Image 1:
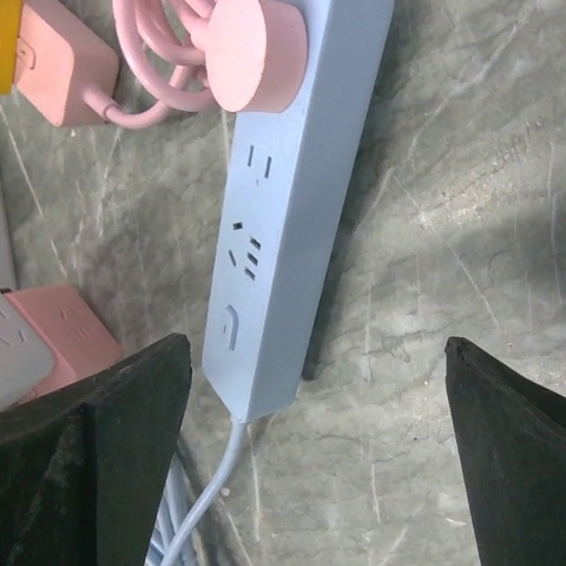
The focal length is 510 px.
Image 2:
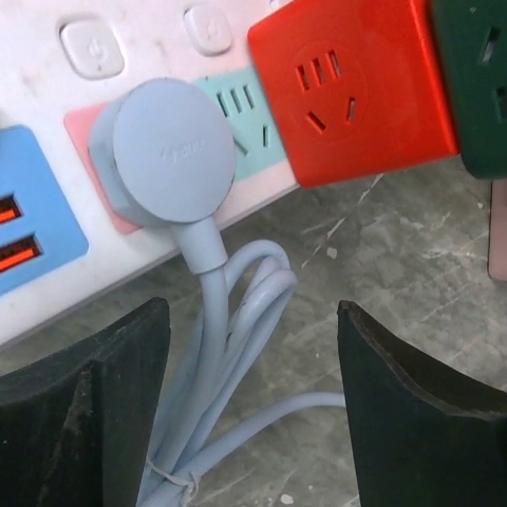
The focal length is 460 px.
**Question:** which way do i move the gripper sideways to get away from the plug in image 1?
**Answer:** right

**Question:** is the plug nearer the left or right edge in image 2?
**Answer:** right

